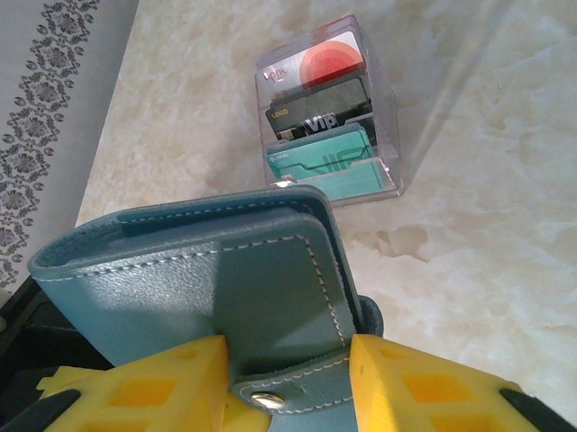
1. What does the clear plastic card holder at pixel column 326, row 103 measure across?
I'd say 0.115 m.
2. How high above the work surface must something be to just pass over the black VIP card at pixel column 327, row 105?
Its top is 0.061 m up.
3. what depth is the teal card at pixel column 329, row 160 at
Around 0.282 m.
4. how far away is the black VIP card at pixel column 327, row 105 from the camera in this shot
0.278 m from the camera.
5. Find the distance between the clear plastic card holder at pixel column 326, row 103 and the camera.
0.277 m from the camera.
